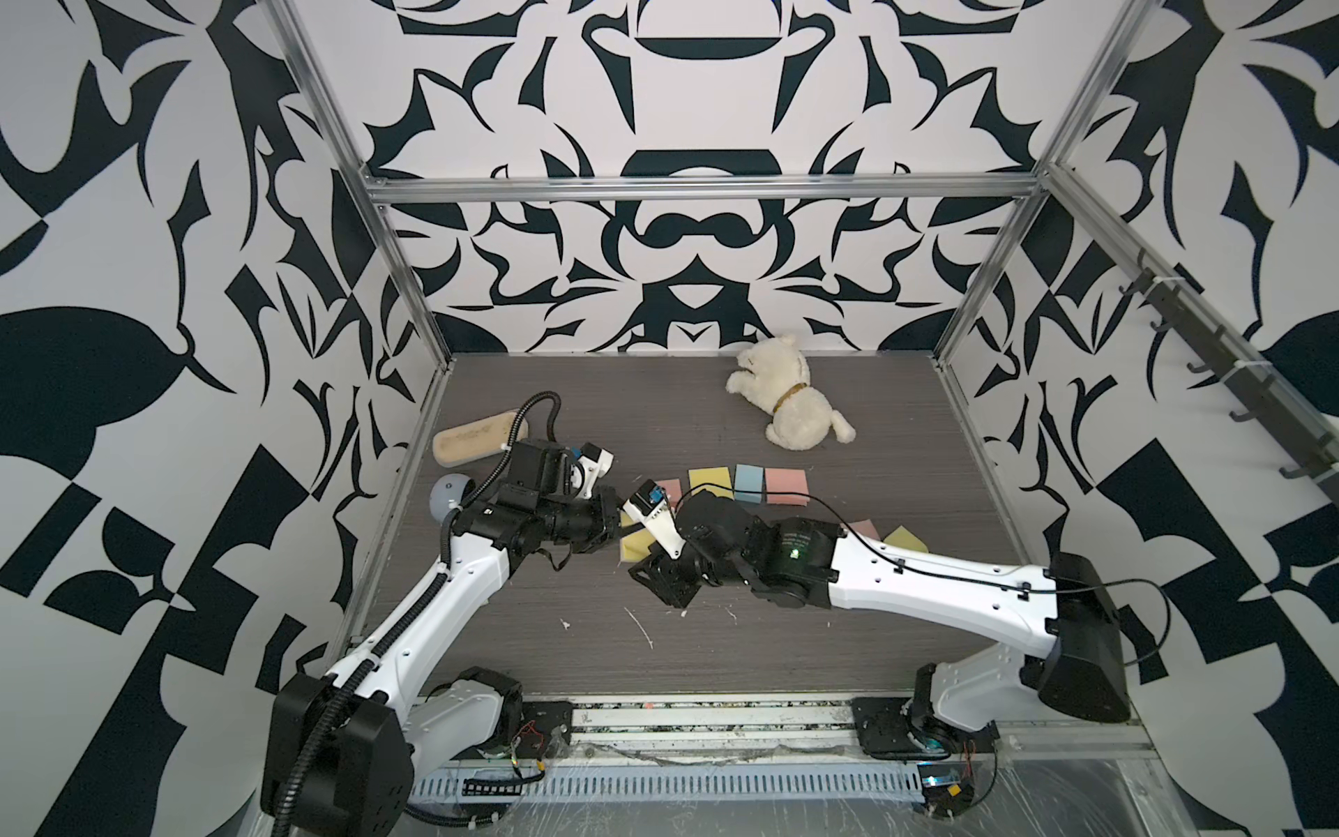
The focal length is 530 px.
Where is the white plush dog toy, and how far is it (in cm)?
(774, 375), 105.4 cm
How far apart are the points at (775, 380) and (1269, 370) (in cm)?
65.2
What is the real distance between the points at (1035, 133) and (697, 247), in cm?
59.9
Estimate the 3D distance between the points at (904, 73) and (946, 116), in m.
0.11
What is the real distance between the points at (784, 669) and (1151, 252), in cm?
79.3
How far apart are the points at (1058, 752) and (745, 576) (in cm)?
59.2
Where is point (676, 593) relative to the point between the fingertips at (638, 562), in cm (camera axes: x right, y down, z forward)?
5.0, 0.8, -9.6
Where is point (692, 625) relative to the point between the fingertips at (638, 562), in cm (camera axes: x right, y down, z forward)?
7.8, 13.9, 13.2
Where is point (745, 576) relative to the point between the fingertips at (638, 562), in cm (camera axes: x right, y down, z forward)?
12.1, -3.8, -18.0
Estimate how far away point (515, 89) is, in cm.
82.6
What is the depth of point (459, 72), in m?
0.81
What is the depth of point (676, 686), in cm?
79.5
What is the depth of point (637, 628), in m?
0.85
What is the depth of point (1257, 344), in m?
0.61
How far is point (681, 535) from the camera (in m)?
0.54
